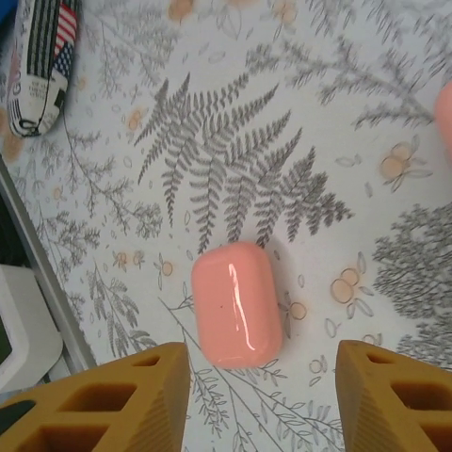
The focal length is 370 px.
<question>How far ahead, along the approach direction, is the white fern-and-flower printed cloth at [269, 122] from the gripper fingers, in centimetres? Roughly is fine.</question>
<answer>13 cm.</answer>
